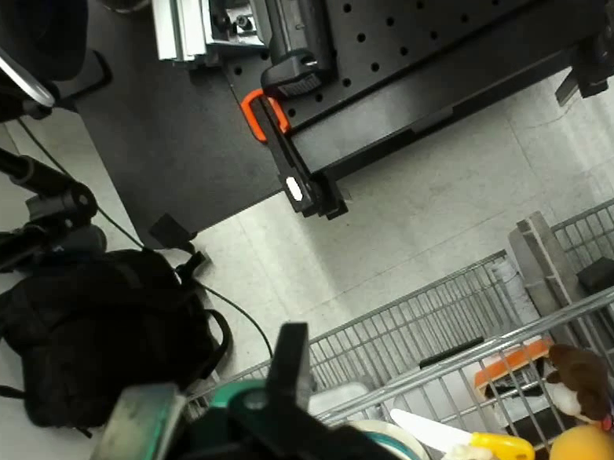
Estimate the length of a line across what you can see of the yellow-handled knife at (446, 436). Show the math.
Physical size ≈ 12.3 cm
Edge pixels: (397, 425), (534, 457)
Size in pixels = √((534 − 397)² + (457 − 425)²) = 141 px
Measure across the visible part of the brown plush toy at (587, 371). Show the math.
Physical size ≈ 3.5 cm
Edge pixels: (570, 390), (600, 358)
Size in pixels = √((600 − 570)² + (390 − 358)²) = 44 px
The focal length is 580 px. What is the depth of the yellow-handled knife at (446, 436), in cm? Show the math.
Distance from the camera = focal length × physical size / size in pixels = 580 × 12.3 / 141 = 50.6 cm
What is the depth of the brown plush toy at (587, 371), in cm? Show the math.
Distance from the camera = focal length × physical size / size in pixels = 580 × 3.5 / 44 = 46.1 cm
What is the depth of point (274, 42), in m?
0.430
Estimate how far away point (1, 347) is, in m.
0.997
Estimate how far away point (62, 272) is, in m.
1.043
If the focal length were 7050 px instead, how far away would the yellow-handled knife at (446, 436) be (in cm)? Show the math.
Distance from the camera = focal length × physical size / size in pixels = 7050 × 12.3 / 141 = 615.0 cm
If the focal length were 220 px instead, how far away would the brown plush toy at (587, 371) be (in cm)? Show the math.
Distance from the camera = focal length × physical size / size in pixels = 220 × 3.5 / 44 = 17.5 cm
